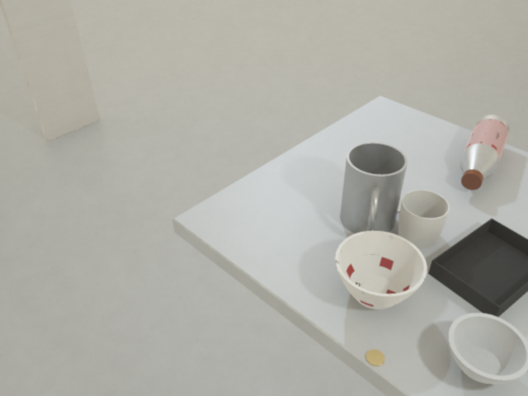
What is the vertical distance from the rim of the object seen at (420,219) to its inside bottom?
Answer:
about 5.4 centimeters
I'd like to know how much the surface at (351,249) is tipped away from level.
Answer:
about 69°
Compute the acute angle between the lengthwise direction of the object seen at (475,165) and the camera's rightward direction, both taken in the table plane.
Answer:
about 61°
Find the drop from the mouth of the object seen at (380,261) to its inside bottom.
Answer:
about 5.2 centimeters
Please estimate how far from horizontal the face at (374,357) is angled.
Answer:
about 0°
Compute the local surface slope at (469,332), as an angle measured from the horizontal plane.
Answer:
about 62°
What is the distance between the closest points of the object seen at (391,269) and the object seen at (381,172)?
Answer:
about 1.1 centimeters
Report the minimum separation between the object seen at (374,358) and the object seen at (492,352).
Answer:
about 7.1 centimeters
